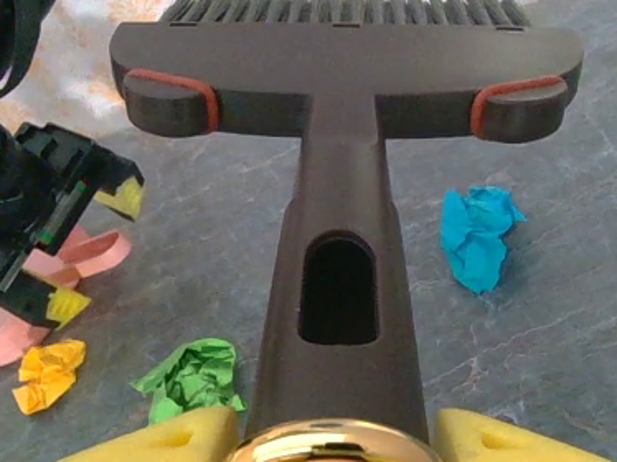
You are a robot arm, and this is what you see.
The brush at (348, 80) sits 17.2 cm from the camera.
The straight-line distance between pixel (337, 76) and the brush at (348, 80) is 0.4 cm.
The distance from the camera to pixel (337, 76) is 17.4 cm.
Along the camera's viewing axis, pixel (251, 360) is 37.4 cm out.
